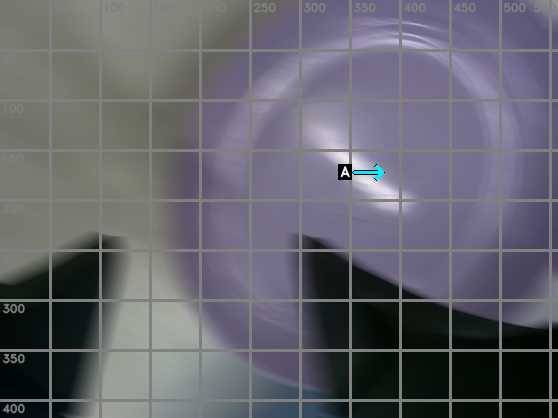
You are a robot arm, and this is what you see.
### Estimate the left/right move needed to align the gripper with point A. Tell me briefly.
Best guess: 83 mm right.

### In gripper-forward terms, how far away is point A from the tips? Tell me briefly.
Still 57 mm.

